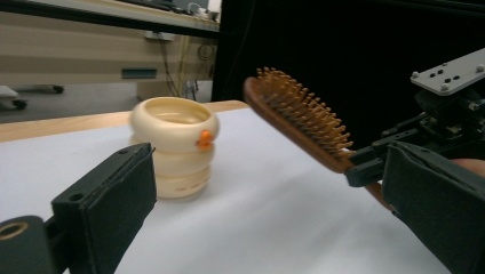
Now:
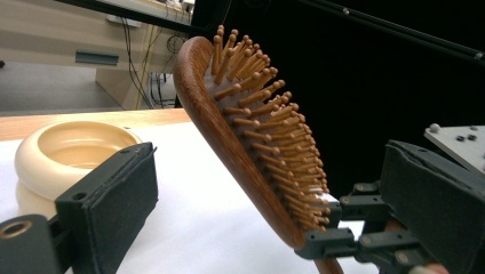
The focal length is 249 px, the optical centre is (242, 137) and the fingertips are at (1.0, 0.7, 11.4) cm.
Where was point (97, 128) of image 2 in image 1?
[174, 104]
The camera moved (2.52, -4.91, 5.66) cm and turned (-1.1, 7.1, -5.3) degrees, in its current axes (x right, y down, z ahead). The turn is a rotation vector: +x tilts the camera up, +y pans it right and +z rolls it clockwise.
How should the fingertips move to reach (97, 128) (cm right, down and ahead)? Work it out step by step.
Match in image 1: (174, 104)
Lens distortion: small
Corrected for the turn = (174, 104) rotated by (1.1, -7.1, 5.3) degrees = (143, 90)
Disparity in x = 143 - 97 = 46 px
Pixels from centre = 143 - 242 = -99 px
Depth = (focal length * move right - pixels from centre * move ahead) / disparity = (249 * 2.52 - (-99) * 5.66) / 46 = (627.48 - (-560.34)) / 46 = 1187.82 / 46 = 25.8 cm
Right of the camera = (x - centre x) * depth / focal length = (97 - 242) * 25.8 / 249 = -15.0 cm
Down from the camera = (y - centre y) * depth / focal length = (128 - 137) * 25.8 / 249 = -0.9 cm
From the fingertips = (right, down, depth) - fingertips = (-15.0, -0.9, 25.8) - (1.0, 0.7, 11.4) = (-16.0, -1.6, 14.4) cm
Would closing now pinch that exact spot? no
